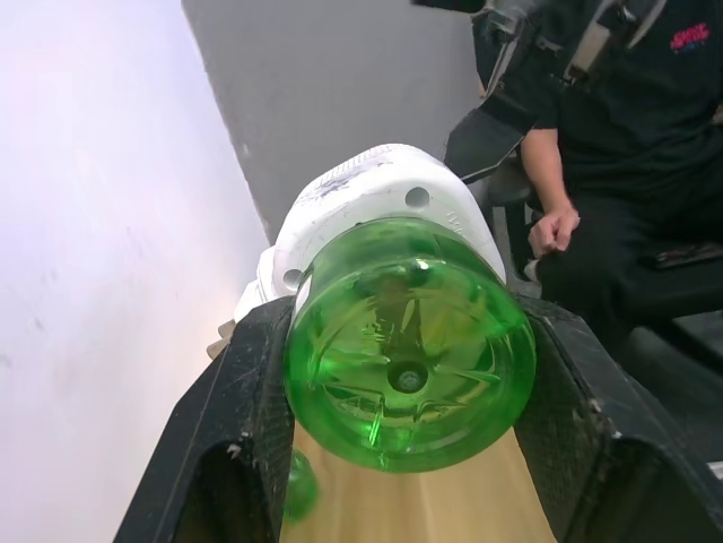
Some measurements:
Would pixel (277, 370) be more than 4.8 in from the camera in this shot? No
What's the distance to the green liquid bottle located at (407, 352) from the camera position? It may not be in the frame, in which case answer "can't see it". 3.0 in
